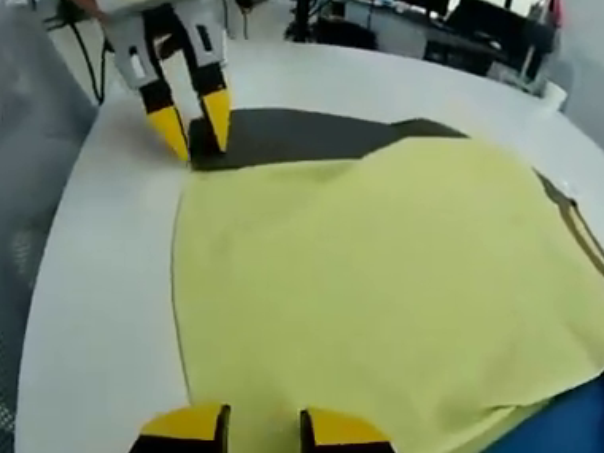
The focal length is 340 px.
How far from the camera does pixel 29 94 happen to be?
0.207m

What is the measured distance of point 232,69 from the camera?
42.8 centimetres

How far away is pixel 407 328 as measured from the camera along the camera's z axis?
16.7 cm

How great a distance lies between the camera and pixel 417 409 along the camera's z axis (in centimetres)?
13.4

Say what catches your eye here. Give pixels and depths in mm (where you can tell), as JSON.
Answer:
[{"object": "dark grey panel", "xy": [318, 134], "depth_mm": 303}, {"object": "desk", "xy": [88, 332], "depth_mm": 135}, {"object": "blue panel", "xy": [573, 452]}]

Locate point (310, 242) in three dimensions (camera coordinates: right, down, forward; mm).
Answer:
(5, 9, 201)

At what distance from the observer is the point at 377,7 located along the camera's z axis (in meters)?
2.104

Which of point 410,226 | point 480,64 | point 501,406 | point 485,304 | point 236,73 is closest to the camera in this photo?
point 501,406

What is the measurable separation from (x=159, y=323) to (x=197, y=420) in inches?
2.83

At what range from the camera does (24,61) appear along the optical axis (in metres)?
0.198

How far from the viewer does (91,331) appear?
13.6cm

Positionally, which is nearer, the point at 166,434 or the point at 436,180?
the point at 166,434

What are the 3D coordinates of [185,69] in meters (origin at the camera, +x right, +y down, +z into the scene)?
(-0.156, -0.224, 0.415)

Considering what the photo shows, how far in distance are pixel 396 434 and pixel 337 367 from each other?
0.043m

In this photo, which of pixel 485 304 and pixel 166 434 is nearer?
pixel 166 434

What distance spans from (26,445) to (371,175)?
286mm

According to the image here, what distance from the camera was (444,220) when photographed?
0.242 metres

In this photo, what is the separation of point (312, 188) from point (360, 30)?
2.583 metres
